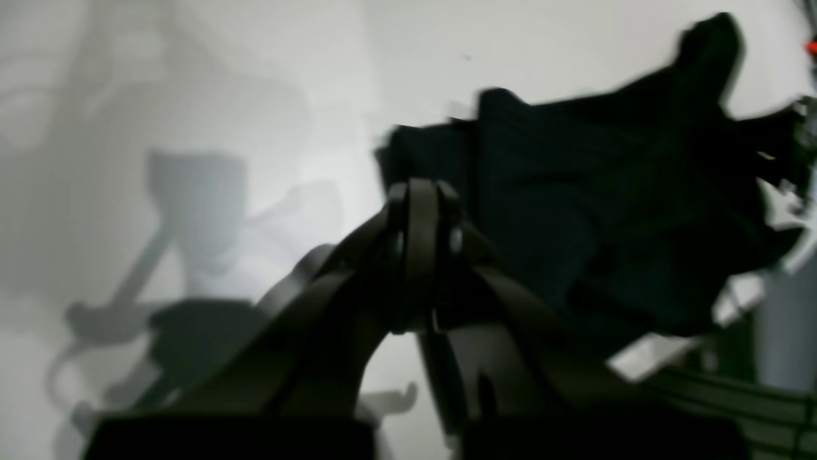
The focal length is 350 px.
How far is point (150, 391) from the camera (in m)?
0.184
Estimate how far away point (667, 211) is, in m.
0.315
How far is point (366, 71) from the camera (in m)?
0.242
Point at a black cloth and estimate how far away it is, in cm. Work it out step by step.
Position in the image: (602, 181)
Edge pixels: (560, 102), (636, 337)
Span in pixels = sqrt((636 - 560)^2 + (337 - 102)^2) = 247 px
Real span: about 20.4 cm
Depth = focal length * real span / span in pixels = 350 * 20.4 / 247 = 28.9 cm
